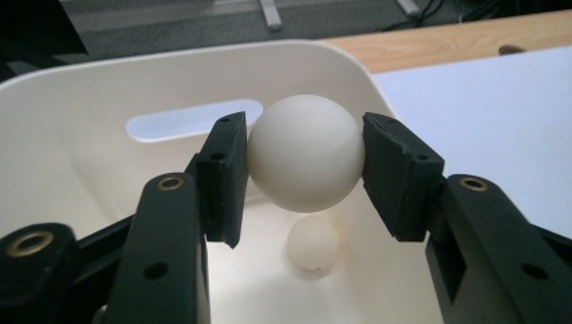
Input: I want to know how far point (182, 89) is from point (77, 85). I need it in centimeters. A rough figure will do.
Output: Approximately 5 cm
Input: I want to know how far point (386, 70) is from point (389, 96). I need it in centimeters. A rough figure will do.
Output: Approximately 8 cm
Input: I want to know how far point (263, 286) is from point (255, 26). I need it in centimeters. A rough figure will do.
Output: Approximately 154 cm
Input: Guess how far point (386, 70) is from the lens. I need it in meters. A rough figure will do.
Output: Approximately 0.40 m
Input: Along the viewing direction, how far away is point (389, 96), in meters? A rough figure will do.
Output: Approximately 0.35 m
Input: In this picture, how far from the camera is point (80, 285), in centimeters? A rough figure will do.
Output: Approximately 6 cm
